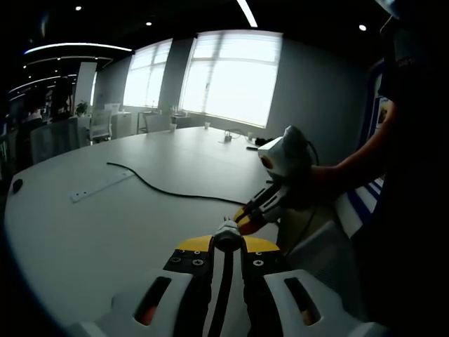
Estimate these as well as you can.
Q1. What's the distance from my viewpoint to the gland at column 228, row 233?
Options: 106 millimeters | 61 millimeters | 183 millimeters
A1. 106 millimeters

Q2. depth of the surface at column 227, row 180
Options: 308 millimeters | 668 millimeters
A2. 668 millimeters

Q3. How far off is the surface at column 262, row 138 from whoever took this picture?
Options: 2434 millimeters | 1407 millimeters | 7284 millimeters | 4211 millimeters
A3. 2434 millimeters

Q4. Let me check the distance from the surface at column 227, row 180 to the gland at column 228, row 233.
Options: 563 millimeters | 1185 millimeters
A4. 563 millimeters

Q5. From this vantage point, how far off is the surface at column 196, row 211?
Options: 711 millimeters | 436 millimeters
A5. 436 millimeters

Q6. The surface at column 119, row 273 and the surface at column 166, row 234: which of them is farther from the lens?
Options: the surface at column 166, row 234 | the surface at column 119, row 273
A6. the surface at column 166, row 234

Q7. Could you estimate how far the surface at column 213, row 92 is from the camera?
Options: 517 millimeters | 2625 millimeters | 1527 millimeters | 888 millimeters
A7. 2625 millimeters

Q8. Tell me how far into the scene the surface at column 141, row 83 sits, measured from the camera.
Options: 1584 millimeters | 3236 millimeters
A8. 3236 millimeters

